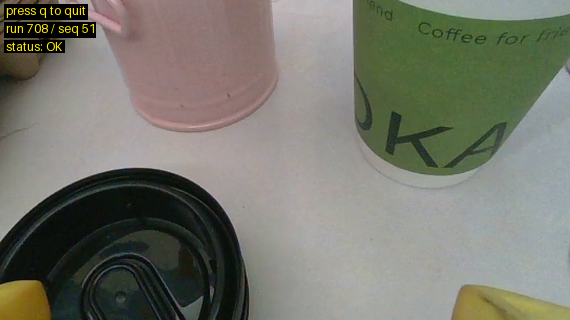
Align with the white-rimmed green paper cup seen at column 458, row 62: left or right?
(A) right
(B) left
A
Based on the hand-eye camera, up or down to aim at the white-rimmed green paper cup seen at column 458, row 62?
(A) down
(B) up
B
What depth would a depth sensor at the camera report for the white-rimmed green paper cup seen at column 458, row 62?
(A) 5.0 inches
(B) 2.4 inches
A
